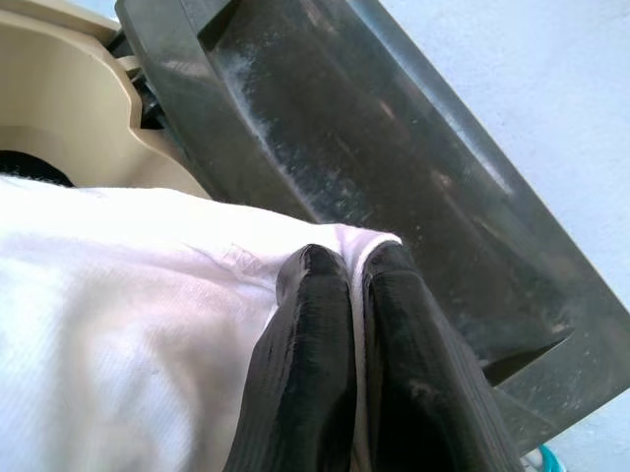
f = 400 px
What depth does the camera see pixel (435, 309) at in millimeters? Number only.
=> 67
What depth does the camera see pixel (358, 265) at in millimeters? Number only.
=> 86
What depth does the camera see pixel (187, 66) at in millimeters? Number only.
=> 271
